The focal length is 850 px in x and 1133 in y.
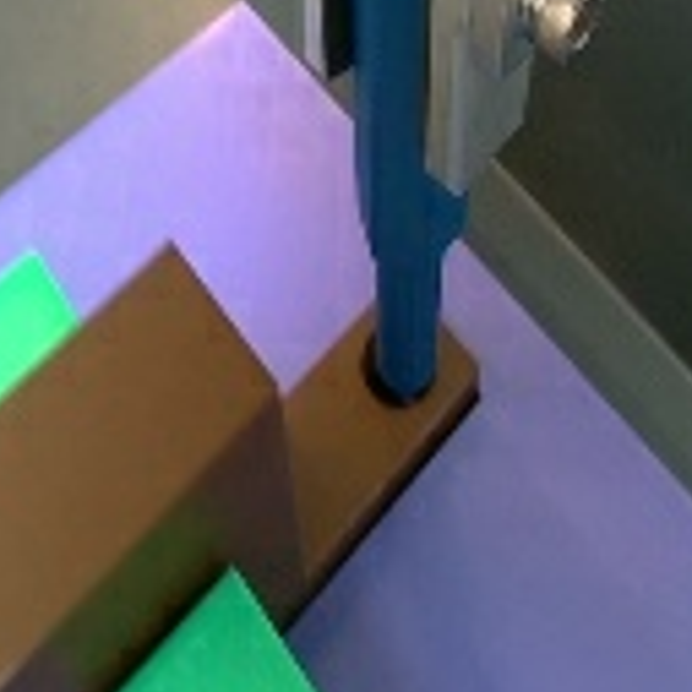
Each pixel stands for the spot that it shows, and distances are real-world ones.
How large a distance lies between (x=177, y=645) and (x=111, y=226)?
0.409ft

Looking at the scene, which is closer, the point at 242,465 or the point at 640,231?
the point at 242,465

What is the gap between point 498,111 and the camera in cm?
13.7

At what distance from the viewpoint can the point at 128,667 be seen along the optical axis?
0.151 meters

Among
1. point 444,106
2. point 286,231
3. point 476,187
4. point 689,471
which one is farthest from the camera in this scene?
point 476,187

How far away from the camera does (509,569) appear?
0.685 ft

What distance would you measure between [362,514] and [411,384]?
0.086 feet

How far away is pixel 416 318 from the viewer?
0.625 ft

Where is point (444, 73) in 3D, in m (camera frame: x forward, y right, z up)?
(0.126, 0.015, 0.031)

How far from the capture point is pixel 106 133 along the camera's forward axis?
0.856 feet

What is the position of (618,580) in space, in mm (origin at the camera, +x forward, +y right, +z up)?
(207, 66, -42)

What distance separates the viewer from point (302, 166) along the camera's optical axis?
0.256m

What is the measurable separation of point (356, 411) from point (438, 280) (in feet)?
0.133

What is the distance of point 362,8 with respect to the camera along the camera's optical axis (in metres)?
0.135

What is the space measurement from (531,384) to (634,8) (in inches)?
4.02

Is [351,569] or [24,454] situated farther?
[351,569]

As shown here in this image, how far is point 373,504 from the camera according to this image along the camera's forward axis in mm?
208

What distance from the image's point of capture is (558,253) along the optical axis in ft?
1.005

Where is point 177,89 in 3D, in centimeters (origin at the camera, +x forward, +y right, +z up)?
(26.7, -5.4, 6.1)

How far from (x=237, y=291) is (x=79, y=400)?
10.3 cm

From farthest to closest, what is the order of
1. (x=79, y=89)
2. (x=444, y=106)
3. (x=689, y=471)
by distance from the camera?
(x=79, y=89), (x=689, y=471), (x=444, y=106)

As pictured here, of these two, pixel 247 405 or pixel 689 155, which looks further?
pixel 689 155

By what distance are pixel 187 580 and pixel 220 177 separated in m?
0.125
